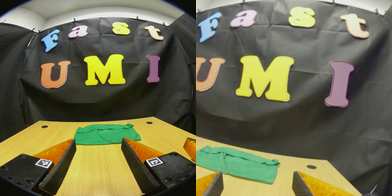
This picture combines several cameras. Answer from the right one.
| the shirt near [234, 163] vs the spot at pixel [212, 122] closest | shirt near [234, 163] |
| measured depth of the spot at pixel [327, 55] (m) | 0.851 |
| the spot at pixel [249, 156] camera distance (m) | 0.629 |
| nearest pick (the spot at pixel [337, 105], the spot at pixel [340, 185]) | spot at pixel [340, 185] |
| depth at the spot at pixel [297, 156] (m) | 0.818 |
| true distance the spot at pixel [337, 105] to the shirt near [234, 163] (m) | 0.644 |
